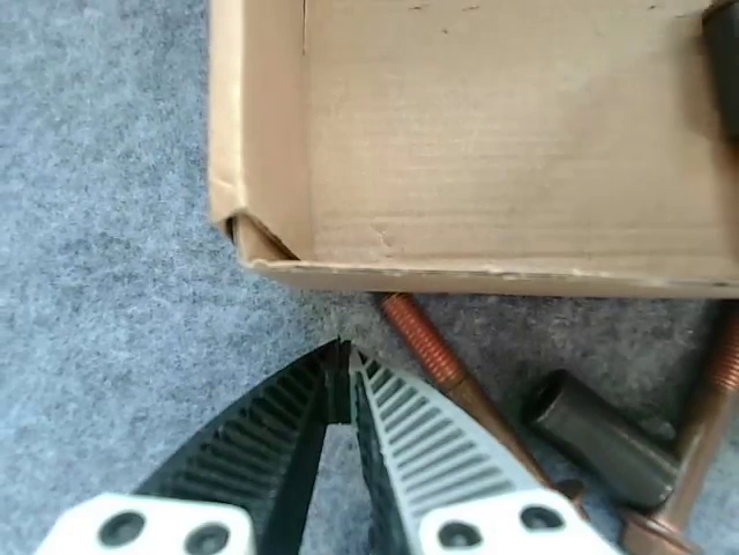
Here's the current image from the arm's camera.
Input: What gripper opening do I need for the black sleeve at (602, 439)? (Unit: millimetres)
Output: Around 15 mm.
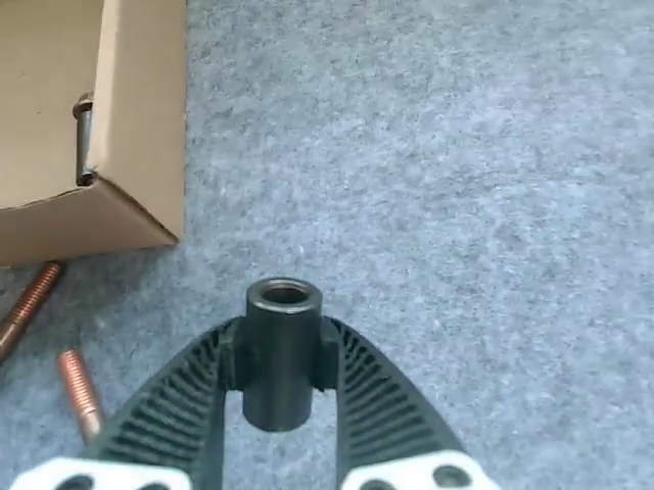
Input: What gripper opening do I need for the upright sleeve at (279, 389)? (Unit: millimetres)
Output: Around 21 mm.
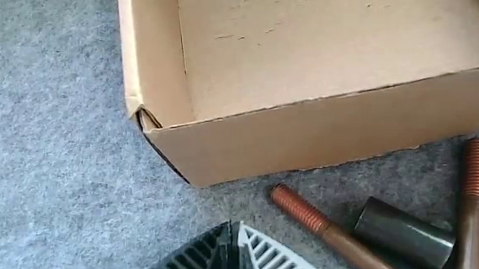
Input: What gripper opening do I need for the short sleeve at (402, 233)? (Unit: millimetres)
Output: Around 15 mm.
